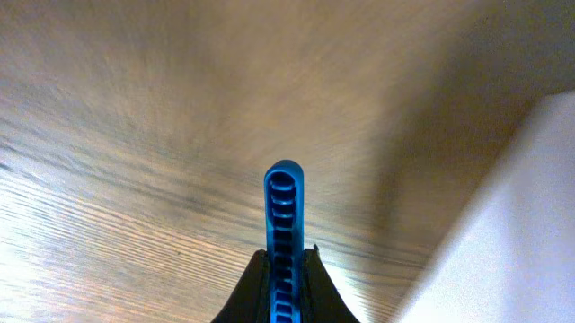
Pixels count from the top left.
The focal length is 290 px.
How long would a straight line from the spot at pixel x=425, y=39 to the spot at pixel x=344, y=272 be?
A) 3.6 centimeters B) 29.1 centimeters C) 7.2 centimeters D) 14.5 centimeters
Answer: D) 14.5 centimeters
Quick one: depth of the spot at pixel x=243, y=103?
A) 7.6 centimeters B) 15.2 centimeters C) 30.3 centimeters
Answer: B) 15.2 centimeters
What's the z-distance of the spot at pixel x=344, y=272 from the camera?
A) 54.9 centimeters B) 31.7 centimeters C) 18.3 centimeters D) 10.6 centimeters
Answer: C) 18.3 centimeters
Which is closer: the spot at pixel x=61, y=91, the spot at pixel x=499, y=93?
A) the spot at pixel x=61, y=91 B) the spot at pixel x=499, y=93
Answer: A) the spot at pixel x=61, y=91
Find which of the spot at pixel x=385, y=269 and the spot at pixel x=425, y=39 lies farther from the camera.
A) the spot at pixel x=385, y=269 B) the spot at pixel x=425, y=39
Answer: A) the spot at pixel x=385, y=269
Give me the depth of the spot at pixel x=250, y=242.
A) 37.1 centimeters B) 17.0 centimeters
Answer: B) 17.0 centimeters
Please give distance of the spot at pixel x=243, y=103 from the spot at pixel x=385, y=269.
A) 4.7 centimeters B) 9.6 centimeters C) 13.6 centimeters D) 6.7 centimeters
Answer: C) 13.6 centimeters
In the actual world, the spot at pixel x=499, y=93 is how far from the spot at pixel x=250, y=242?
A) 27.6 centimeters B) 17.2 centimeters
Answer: B) 17.2 centimeters
